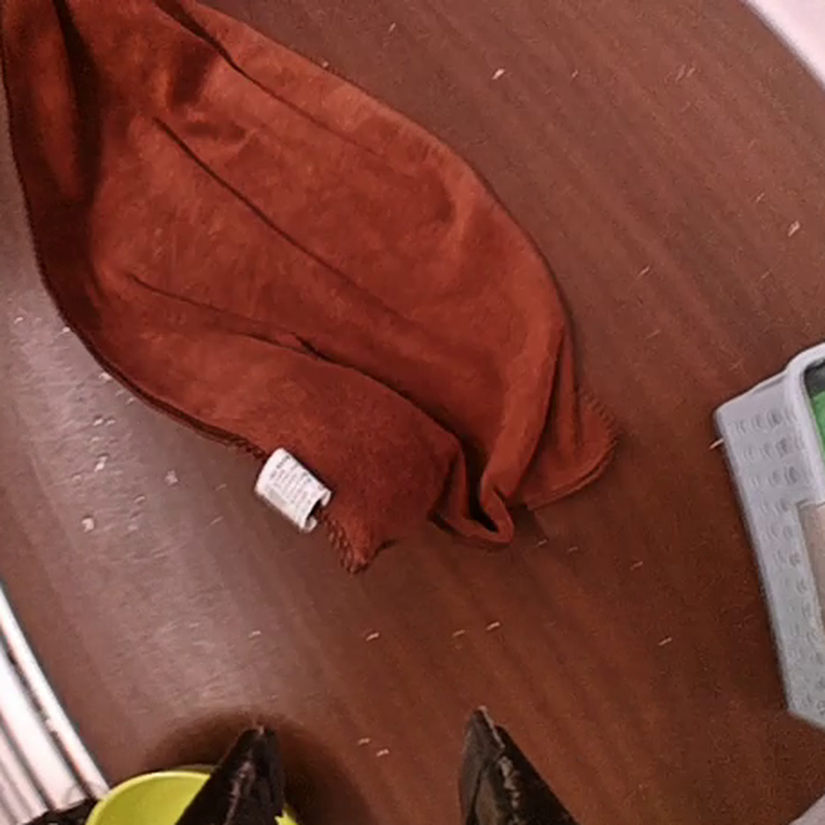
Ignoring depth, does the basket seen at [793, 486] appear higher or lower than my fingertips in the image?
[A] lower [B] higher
B
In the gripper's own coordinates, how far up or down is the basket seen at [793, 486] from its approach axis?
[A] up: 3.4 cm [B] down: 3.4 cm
B
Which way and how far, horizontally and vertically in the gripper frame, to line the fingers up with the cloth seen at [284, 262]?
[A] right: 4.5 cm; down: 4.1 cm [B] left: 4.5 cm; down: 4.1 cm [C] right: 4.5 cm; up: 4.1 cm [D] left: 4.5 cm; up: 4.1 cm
D
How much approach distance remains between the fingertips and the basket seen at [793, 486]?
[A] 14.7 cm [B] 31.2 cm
A
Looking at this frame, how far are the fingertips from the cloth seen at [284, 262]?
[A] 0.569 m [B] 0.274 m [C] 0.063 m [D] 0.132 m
B
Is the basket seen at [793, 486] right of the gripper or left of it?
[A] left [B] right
B
